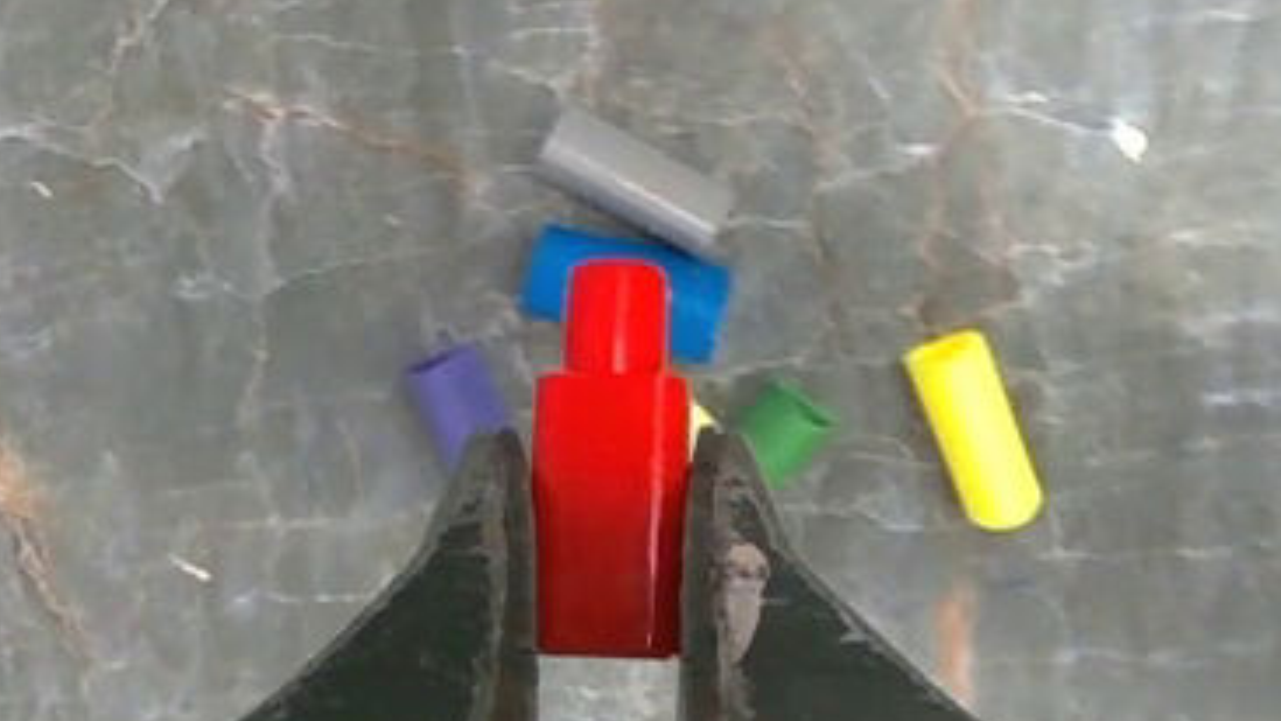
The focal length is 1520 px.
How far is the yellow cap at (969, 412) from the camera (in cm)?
24.6
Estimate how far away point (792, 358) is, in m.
0.25
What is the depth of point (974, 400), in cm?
24.0
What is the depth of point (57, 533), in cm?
26.8
